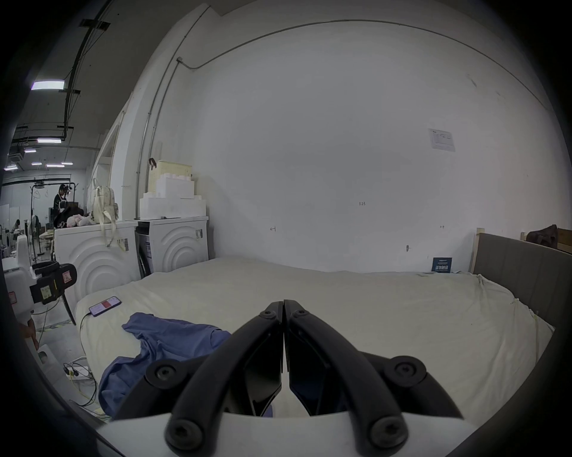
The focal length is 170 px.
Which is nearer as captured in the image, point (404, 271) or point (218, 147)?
point (404, 271)

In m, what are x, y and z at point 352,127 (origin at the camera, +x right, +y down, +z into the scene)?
(0.477, -0.730, 1.013)

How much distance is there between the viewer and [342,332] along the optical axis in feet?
1.52

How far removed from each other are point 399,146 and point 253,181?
114.9cm

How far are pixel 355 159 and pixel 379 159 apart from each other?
17.3 centimetres

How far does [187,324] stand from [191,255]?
0.90 metres

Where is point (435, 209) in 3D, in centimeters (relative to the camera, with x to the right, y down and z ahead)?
(102.1, -13.1, 85.8)

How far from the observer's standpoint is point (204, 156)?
152.0 centimetres

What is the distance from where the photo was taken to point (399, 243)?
97.5cm

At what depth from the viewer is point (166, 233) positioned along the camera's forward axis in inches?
39.09

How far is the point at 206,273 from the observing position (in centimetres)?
94.4

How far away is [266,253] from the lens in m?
1.34

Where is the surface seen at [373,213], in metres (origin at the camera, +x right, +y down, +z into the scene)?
(0.580, -0.103, 1.028)

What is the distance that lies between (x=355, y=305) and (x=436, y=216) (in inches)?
34.31

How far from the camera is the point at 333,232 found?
113.5cm

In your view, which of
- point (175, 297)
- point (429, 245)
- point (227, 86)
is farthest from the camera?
point (227, 86)

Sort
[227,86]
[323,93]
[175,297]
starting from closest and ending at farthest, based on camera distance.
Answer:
[175,297] < [323,93] < [227,86]

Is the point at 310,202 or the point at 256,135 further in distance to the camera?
the point at 256,135

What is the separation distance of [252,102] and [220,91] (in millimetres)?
569

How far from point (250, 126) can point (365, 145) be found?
3.192 feet

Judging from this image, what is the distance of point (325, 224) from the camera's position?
3.778 feet

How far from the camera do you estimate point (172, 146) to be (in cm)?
168.1

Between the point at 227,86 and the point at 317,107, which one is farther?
the point at 227,86
